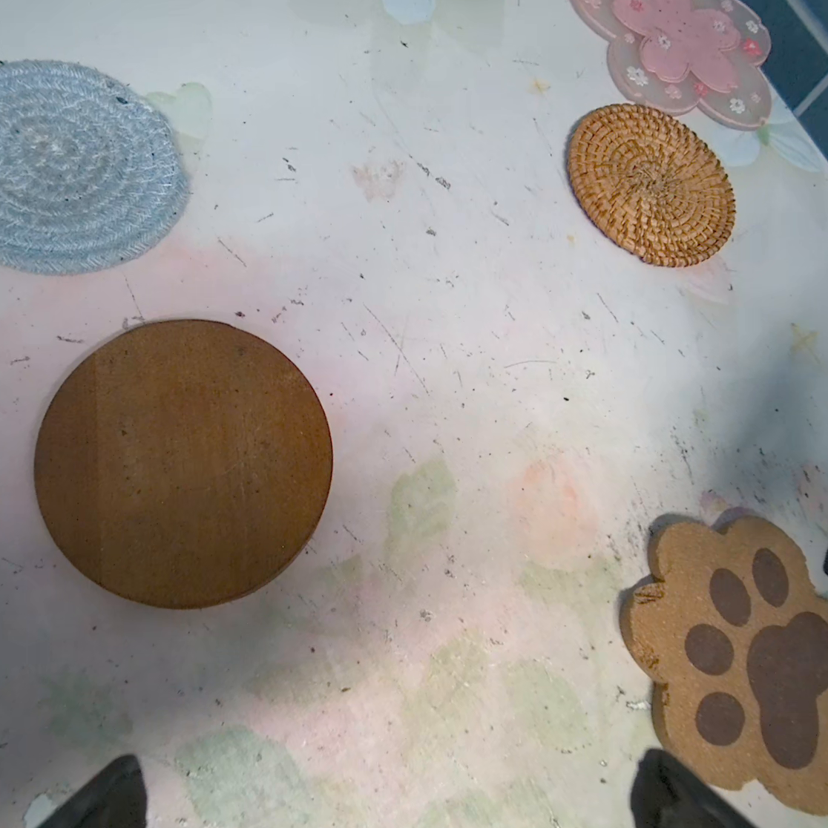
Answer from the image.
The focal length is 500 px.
Is the target, the brown disc located at (184, 464), left or right of where the fingers are? Tell me briefly. Confirmed: left.
If I want the fingers aimed exactly at the rattan round located at (651, 183), how do I shift them without going forward? Answer in a sentence. Correction is 6.2 inches right and 4.0 inches up.
Give the vertical distance between the gripper's pointing direction and the brown disc located at (184, 464) in the hand-mounted camera view. Tell me briefly. 0.3 inches up.
how far from the light blue round located at (50, 167) are the gripper tips right now
Answer in a sentence. I estimate 10.2 inches.
fingertips to the rattan round located at (651, 183), forward component along the approach axis only? Tell me briefly. Estimated 10.6 inches.
how far do I still have to push forward to be even with the brown disc located at (184, 464)
Tell me briefly. Around 4.4 inches to go.
